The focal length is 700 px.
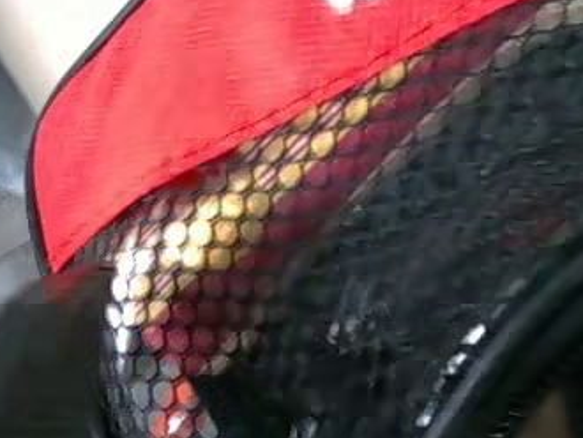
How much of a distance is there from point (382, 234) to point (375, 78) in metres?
0.028

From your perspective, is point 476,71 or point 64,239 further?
point 64,239

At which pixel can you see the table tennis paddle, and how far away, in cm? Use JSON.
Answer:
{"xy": [204, 256], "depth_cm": 12.0}

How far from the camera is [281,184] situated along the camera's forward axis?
0.379ft

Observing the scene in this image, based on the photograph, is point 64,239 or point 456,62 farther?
point 64,239

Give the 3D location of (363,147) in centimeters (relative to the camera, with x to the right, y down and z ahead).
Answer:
(1.1, -1.1, 11.0)

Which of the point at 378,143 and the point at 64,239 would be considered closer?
the point at 378,143

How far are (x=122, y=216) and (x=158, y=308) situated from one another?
3.2 centimetres

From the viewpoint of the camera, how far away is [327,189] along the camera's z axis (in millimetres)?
112

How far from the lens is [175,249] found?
0.401 feet

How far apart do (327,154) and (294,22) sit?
29 millimetres

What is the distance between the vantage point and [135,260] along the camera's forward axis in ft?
0.407

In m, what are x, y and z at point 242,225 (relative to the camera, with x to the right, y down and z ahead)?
(-0.008, 0.001, 0.118)

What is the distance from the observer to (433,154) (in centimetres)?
10.3

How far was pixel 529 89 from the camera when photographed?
0.098m

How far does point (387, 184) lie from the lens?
107 mm

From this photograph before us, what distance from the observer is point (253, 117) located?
5.02 inches

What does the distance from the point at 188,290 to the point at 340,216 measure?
0.100 ft
